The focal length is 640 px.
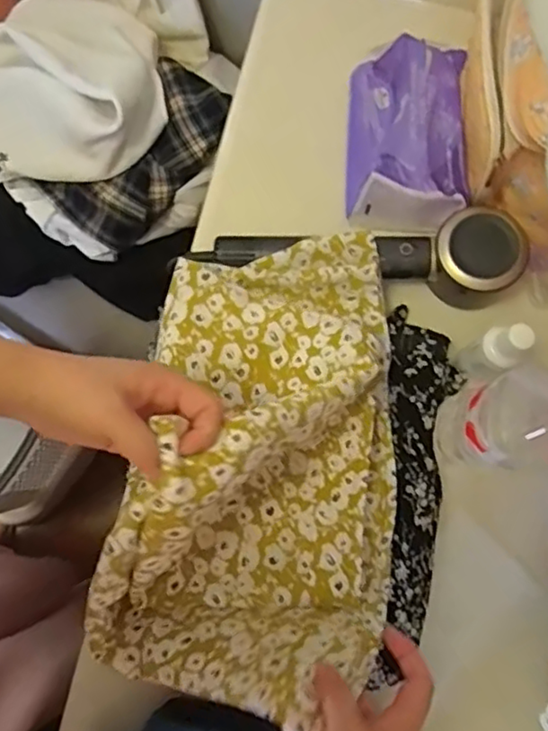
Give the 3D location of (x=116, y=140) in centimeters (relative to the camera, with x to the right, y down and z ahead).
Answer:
(-18.3, -26.1, 73.5)

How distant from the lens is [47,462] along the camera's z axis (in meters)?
1.11

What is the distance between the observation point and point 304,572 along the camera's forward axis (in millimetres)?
466

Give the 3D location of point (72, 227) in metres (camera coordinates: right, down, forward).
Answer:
(-0.263, -0.179, 0.823)

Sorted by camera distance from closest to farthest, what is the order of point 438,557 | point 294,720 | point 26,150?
point 294,720, point 438,557, point 26,150

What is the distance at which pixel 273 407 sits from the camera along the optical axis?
396 mm

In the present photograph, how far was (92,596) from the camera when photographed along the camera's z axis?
40.7cm

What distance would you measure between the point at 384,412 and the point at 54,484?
2.667 ft

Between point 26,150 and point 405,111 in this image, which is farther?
point 26,150

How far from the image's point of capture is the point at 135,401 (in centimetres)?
36.0

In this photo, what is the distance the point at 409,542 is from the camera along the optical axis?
19.58 inches

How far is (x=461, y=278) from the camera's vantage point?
54.0 centimetres

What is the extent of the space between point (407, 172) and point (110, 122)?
366mm

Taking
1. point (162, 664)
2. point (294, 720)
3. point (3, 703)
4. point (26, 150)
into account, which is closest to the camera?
point (294, 720)

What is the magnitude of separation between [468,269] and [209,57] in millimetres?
523

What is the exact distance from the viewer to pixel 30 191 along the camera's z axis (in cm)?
84.2

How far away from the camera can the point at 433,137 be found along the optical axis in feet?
1.81

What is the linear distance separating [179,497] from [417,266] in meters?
0.31

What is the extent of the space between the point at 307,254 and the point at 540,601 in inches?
13.21

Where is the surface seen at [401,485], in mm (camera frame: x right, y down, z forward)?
(101, 95, 509)

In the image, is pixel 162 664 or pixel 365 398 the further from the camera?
pixel 365 398

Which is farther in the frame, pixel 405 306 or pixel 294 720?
pixel 405 306

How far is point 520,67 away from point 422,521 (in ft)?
1.14
